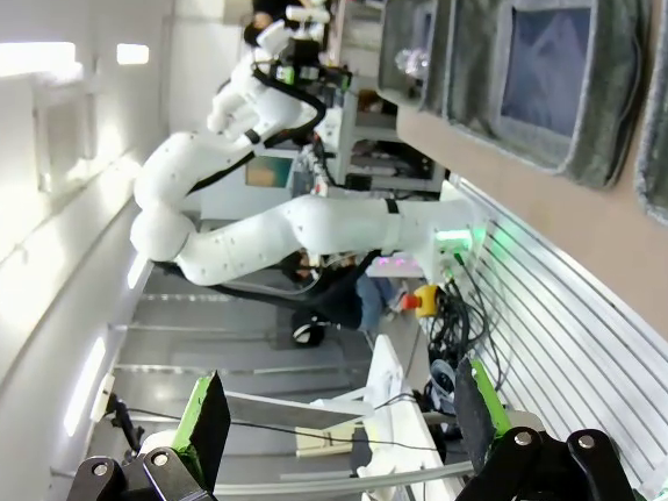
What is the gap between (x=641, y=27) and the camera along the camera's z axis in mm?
276

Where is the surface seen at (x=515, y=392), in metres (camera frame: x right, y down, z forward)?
(0.339, 0.260, 0.710)

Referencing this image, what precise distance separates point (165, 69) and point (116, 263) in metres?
2.827

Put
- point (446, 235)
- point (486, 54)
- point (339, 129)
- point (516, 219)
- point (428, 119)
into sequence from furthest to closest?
point (339, 129), point (446, 235), point (428, 119), point (516, 219), point (486, 54)

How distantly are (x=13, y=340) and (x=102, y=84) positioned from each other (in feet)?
7.783

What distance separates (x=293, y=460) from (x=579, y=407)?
3.266 meters

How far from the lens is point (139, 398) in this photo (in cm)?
324.4

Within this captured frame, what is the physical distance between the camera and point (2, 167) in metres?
1.862

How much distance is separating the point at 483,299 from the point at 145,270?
4347mm

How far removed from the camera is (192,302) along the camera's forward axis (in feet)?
14.576

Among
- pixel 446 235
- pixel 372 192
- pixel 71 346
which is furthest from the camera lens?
pixel 71 346

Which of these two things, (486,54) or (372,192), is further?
(372,192)

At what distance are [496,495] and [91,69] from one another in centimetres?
385.1

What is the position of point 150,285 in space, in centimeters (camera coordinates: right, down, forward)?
(-208.6, 38.3, 451.1)

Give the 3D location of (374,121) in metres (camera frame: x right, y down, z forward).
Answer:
(0.237, -0.750, 2.385)

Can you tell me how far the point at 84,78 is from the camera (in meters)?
2.808

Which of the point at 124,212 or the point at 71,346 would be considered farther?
the point at 124,212

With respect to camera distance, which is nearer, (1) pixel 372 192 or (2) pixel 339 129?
(2) pixel 339 129

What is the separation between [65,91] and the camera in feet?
8.290

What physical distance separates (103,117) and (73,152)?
71.2 cm

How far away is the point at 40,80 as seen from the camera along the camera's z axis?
2.158 metres

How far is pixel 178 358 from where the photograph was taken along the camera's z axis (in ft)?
12.298

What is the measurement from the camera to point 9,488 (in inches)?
62.35
